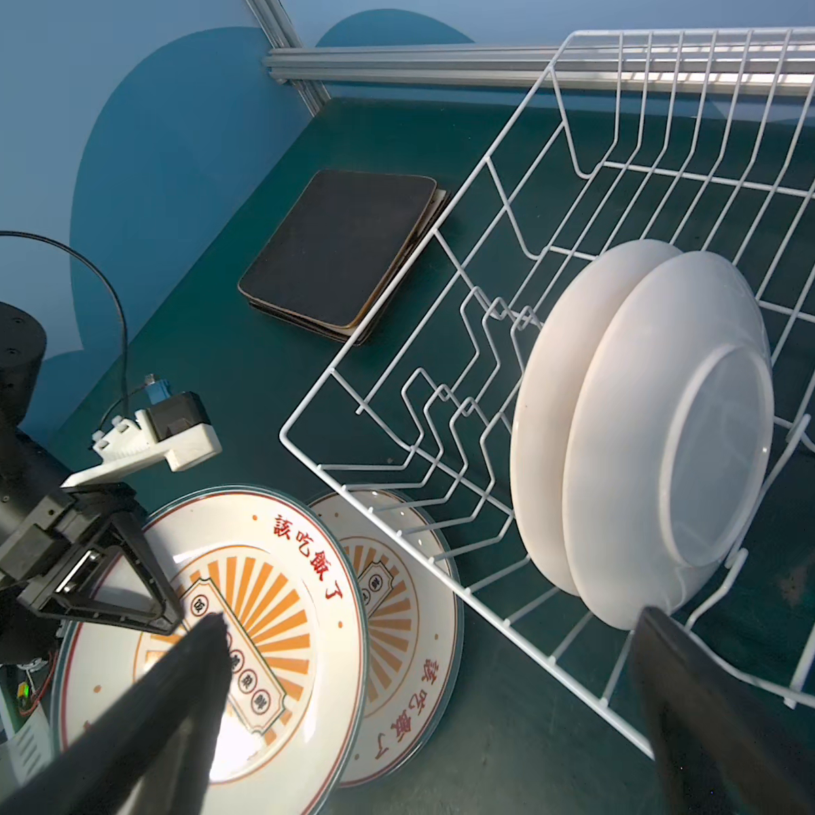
**Question:** right or left: where does the matching plate seen at <401, 636> have to go to get to the round white plate seen at <251, 620>?
**Answer:** left

**Question:** which vertical way in the frame should the gripper move to line up with the matching plate seen at <401, 636>?
**Answer:** down

